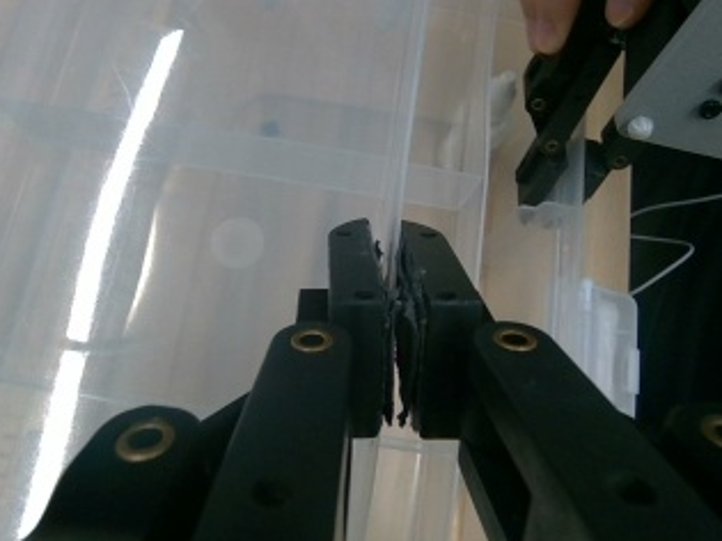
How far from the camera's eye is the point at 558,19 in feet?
0.556

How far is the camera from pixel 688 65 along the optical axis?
0.135 m

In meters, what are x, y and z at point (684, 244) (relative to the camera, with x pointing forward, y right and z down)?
(0.334, 0.214, -0.017)

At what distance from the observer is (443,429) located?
8.9 centimetres

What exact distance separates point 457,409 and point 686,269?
0.309 m

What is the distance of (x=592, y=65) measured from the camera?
0.596 feet

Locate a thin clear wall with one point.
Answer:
[409,143]

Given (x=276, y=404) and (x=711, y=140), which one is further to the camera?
(x=711, y=140)

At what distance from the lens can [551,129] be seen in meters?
0.205

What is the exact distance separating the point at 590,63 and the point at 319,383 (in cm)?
16.9

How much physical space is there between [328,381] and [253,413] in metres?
0.012

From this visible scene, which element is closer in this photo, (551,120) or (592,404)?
(592,404)

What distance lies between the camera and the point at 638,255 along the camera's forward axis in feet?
1.153

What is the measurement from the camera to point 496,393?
0.226 ft

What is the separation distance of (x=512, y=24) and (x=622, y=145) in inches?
6.90

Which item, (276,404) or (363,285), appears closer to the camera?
(276,404)

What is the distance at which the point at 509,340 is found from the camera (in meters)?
0.080

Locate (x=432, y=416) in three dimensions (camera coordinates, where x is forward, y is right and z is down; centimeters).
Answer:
(8.9, 1.3, 2.6)
